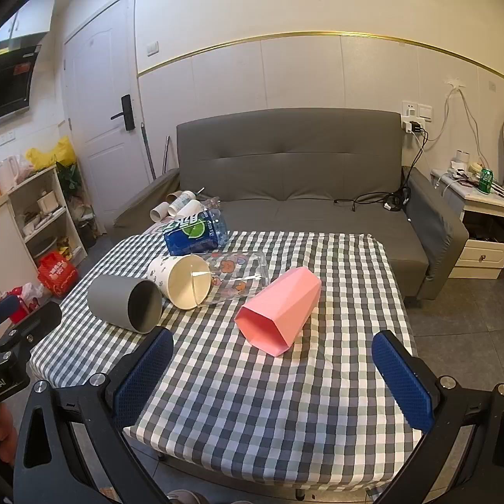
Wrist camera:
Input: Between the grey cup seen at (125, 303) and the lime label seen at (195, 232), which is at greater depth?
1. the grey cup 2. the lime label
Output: 2.
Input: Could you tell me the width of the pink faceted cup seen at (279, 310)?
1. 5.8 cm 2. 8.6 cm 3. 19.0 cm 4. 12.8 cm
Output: 1.
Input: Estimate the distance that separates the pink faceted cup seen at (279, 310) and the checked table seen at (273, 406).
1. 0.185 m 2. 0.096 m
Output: 2.
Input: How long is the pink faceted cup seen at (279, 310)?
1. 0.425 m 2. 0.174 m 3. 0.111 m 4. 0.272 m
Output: 3.
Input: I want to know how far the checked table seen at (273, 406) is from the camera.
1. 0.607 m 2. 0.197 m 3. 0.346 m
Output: 2.
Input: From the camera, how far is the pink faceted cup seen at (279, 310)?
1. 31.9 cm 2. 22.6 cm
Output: 2.
